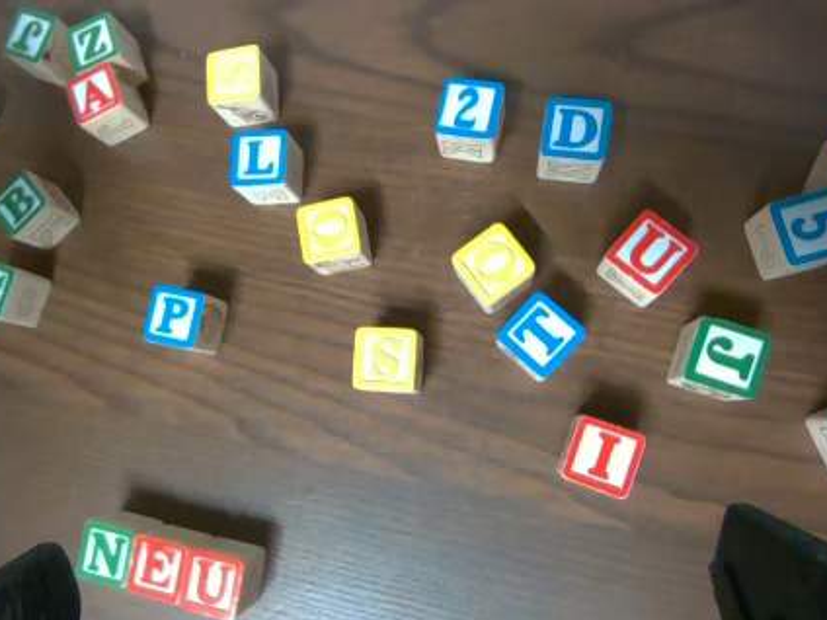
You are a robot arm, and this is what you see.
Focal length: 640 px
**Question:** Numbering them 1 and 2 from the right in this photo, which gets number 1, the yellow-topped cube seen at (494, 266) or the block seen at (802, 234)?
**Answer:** The block

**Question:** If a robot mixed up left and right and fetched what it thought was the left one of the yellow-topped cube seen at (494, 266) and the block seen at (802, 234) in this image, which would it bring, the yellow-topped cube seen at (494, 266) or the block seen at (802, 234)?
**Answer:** The block

